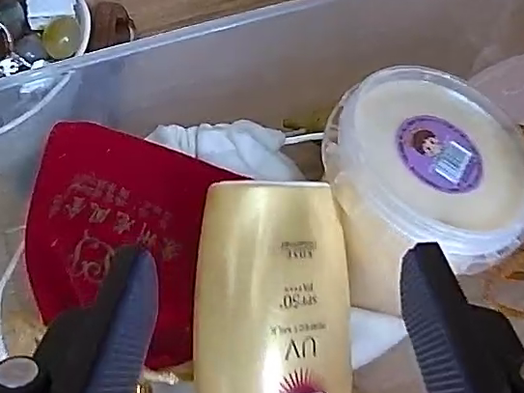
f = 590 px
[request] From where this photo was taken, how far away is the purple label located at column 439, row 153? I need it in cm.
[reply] 16.9 centimeters.
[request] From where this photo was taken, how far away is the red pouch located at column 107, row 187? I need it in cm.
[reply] 16.8 centimeters.
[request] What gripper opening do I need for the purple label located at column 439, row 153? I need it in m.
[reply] 0.029 meters.
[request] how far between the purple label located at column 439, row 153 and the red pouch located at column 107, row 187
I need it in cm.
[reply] 9.8 centimeters.
